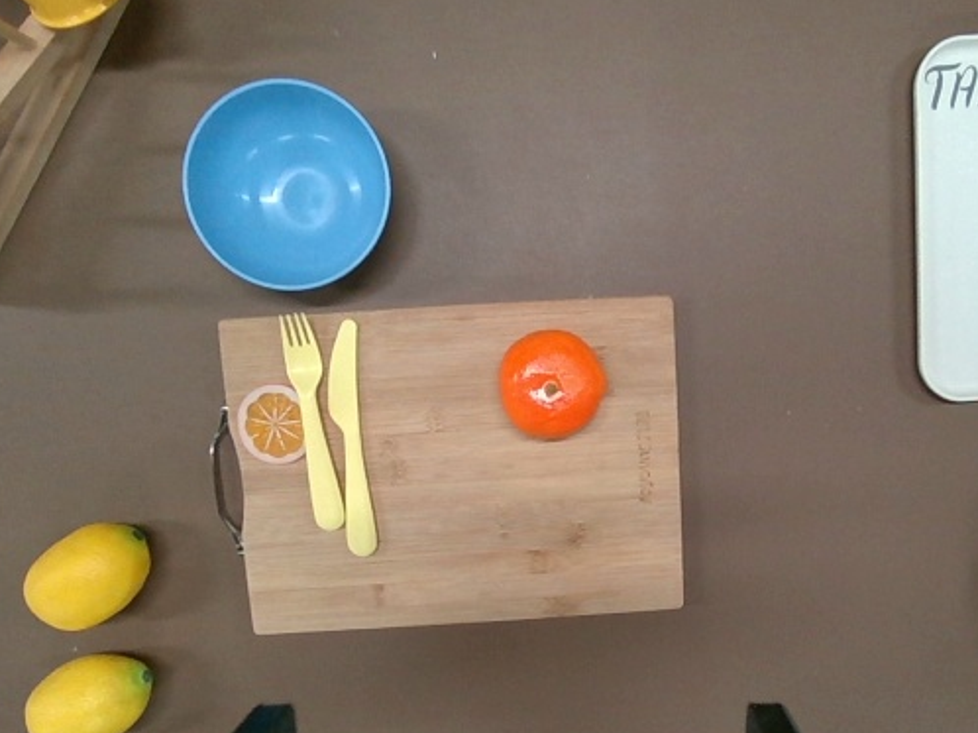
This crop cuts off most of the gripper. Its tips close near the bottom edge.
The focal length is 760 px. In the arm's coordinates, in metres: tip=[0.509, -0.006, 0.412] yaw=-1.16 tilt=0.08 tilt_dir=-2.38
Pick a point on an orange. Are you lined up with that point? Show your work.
Orange: at (554, 384)
Going straight down, the gripper lands at: (542, 440)
Offset right in the picture ≈ 0.009 m
Offset up in the picture ≈ 0.040 m
Picture right, in the arm's axes = (cos(yaw), sin(yaw)) = (cos(-1.16), sin(-1.16)) = (0.399, -0.917)
Picture up, in the arm's axes = (-sin(yaw), cos(yaw)) = (0.917, 0.399)
Move = offset right × picture right + offset up × picture up = 0.009 × (0.399, -0.917) + 0.040 × (0.917, 0.399) = (0.040, 0.008) m
Target = tip + move = (0.509, -0.006) + (0.040, 0.008) = (0.549, 0.002) m
Distance to move = √(0.040² + 0.008²) = 0.041 m
Lined up (within 0.02 m)? 0.041 ≥ 0.02, so no
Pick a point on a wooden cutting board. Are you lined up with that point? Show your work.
Wooden cutting board: at (507, 523)
Going straight down, the gripper lands at: (542, 440)
Offset right in the picture ≈ -0.029 m
Offset up in the picture ≈ -0.069 m
Picture right, in the arm's axes = (cos(yaw), sin(yaw)) = (cos(-1.16), sin(-1.16)) = (0.399, -0.917)
Picture up, in the arm's axes = (-sin(yaw), cos(yaw)) = (0.917, 0.399)
Move = offset right × picture right + offset up × picture up = -0.029 × (0.399, -0.917) + (-0.069) × (0.917, 0.399) = (-0.075, -0.001) m
Target = tip + move = (0.509, -0.006) + (-0.075, -0.001) = (0.434, -0.007) m
Distance to move = √((-0.075)² + (-0.001)²) = 0.075 m
Lined up (within 0.02 m)? 0.075 ≥ 0.02, so no
